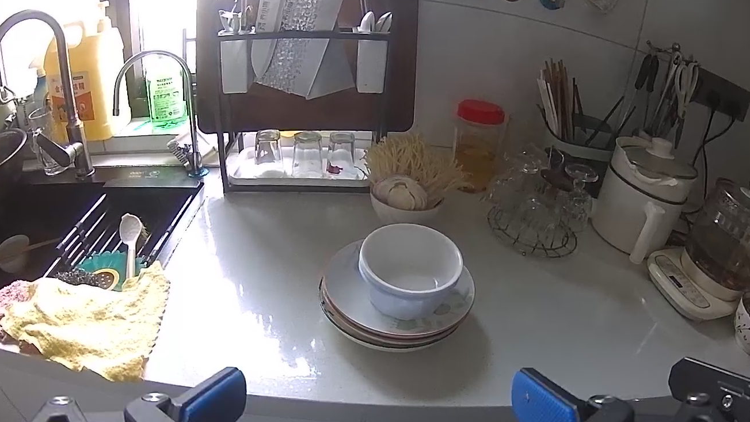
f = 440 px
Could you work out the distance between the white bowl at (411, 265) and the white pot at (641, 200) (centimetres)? About 44.8 centimeters
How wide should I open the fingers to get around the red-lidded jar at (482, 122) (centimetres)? About 8.8 centimeters
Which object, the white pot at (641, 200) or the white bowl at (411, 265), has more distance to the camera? The white pot
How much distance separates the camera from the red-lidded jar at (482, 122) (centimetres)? About 76.8 centimeters
